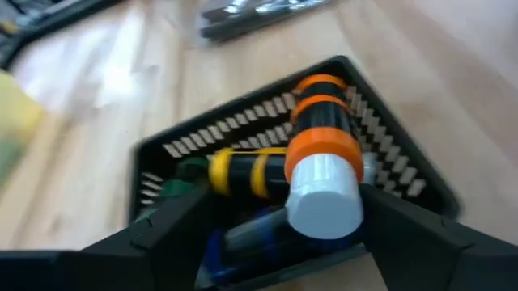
- The gripper is over the yellow-banded tube at (243, 171) and must go to the white cap at (325, 198). Which way across the image should it move, right or left?
a. right
b. left
- a
- Turning the picture a quarter turn counterclockwise, is the white cap at (325, 198) then below or above the yellow-banded tube at (243, 171)?
a. below
b. above
- b
- Towing the white cap at (325, 198) and the yellow-banded tube at (243, 171) away from the lens together, is the yellow-banded tube at (243, 171) the trailing one?
a. yes
b. no
- b
